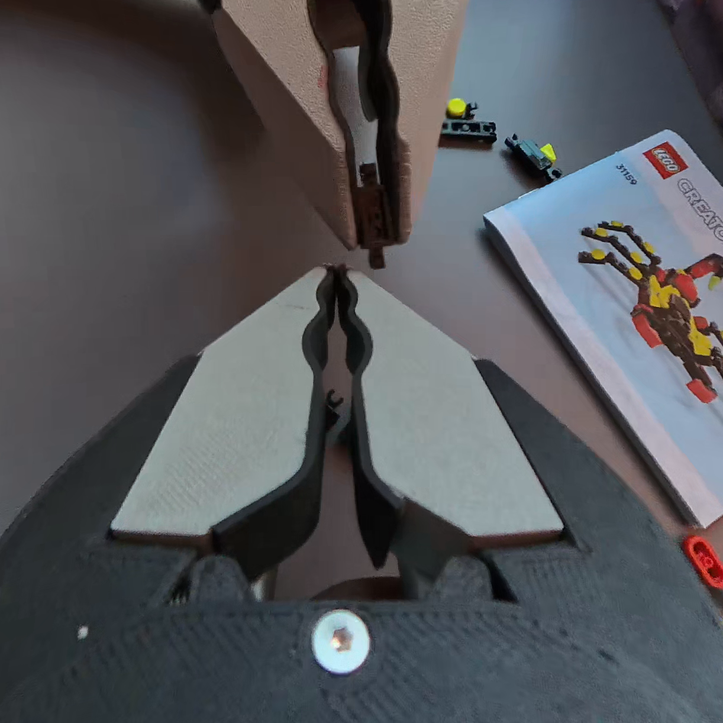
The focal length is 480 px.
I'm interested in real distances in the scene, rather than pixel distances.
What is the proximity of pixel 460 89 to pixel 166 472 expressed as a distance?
0.709 feet

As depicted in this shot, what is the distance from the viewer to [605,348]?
0.614ft

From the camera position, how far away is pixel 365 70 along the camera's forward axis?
5.99 inches

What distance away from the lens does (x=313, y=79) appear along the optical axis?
0.11 metres

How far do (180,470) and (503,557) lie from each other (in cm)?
4.8

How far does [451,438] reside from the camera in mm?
81

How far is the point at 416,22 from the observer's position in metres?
0.11

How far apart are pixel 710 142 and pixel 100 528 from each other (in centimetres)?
27.9

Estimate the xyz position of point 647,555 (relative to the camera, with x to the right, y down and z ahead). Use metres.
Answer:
(0.037, 0.025, 0.067)

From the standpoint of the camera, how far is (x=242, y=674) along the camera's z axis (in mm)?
50

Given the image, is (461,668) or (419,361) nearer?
(461,668)

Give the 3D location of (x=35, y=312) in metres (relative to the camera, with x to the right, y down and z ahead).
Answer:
(-0.122, -0.019, 0.171)

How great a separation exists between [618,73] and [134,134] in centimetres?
22.9

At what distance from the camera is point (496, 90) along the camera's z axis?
216mm

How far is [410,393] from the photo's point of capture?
0.293 feet

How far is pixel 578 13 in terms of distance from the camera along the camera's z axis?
9.16 inches

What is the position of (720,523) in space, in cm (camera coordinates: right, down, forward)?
(12.4, 5.5, 17.8)
